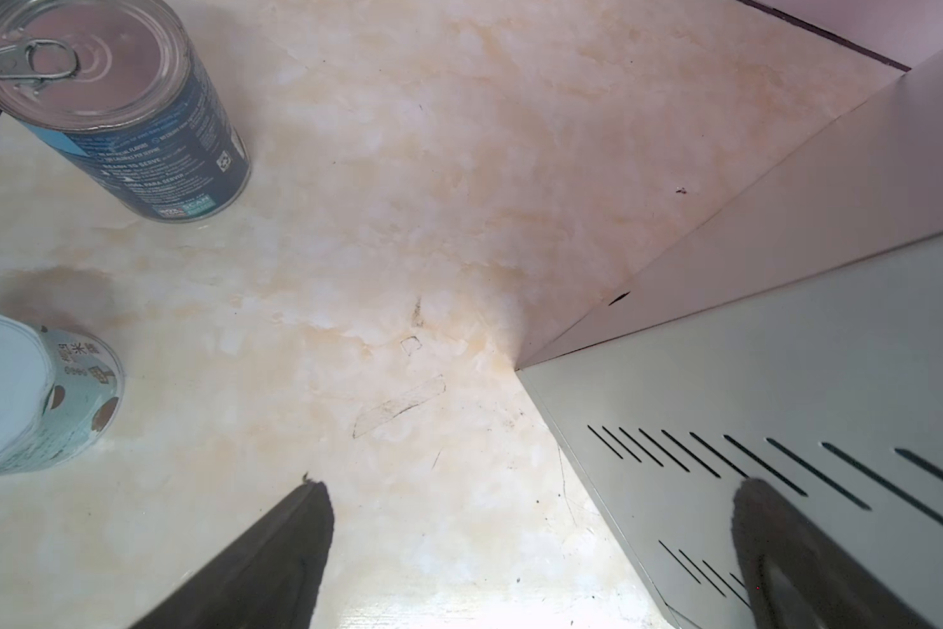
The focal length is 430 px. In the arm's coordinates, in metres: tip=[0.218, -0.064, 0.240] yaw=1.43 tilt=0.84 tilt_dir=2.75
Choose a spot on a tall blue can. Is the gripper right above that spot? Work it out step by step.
Tall blue can: pixel (78, 53)
Going straight down, the gripper lands at: (436, 454)
Gap right in the picture ≈ -0.195 m
Gap up in the picture ≈ 0.177 m
Picture right, in the arm's axes = (cos(yaw), sin(yaw)) = (cos(1.43), sin(1.43)) = (0.140, 0.990)
Picture up, in the arm's axes = (-sin(yaw), cos(yaw)) = (-0.990, 0.140)
Move = gap right × picture right + gap up × picture up = -0.195 × (0.140, 0.990) + 0.177 × (-0.990, 0.140) = (-0.203, -0.168) m
Target = tip + move = (0.218, -0.064) + (-0.203, -0.168) = (0.015, -0.232) m
Distance to move = √((-0.203)² + (-0.168)²) = 0.264 m
Lined up (within 0.02 m)? 0.264 ≥ 0.02, so no
